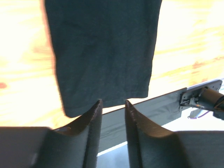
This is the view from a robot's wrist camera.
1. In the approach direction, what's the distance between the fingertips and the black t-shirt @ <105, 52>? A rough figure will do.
0.14 m
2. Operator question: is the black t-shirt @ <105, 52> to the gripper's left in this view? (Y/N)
Y
